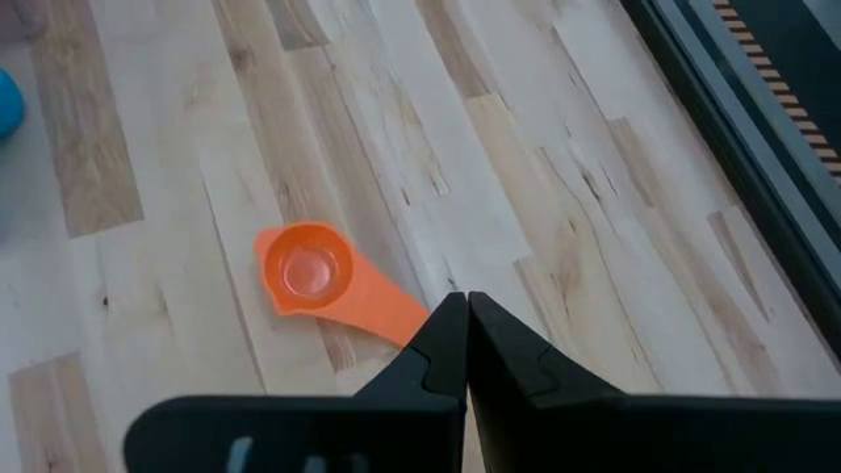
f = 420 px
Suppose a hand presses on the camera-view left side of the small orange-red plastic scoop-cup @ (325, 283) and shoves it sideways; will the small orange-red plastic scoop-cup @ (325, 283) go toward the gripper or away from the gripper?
Toward the gripper.
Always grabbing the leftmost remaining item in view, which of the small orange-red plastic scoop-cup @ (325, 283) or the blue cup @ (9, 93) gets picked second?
The small orange-red plastic scoop-cup.
